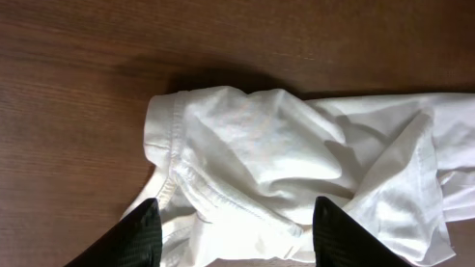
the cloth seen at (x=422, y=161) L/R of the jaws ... right
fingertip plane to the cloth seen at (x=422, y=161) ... 15.5 centimeters
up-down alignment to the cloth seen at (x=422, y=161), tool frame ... down 9.5 centimeters
